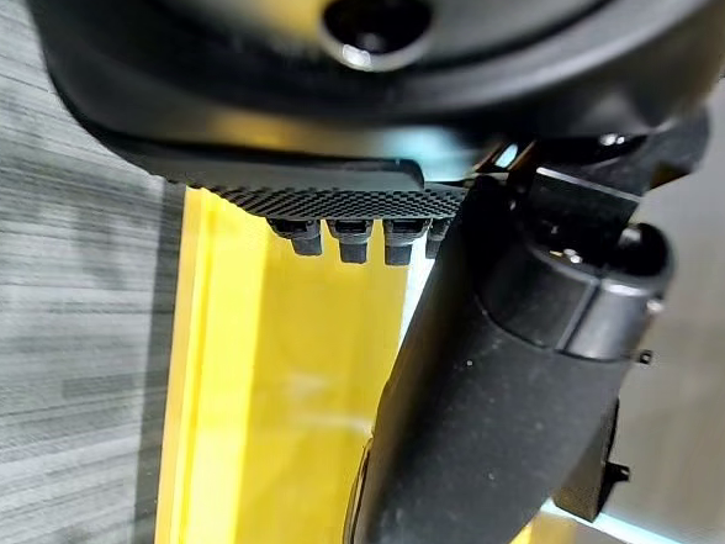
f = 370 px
The depth of point <556, 378> is 5.4 cm.
The depth of point <432, 471> is 6.4 cm.
The depth of point <63, 464> is 54.0 cm.
The depth of point <84, 479> is 56.1 cm.
The depth of point <398, 490> is 6.7 cm.
The depth of point <430, 179> is 6.3 cm.
As far as I can tell, point <363, 202> is 8.7 cm from the camera.
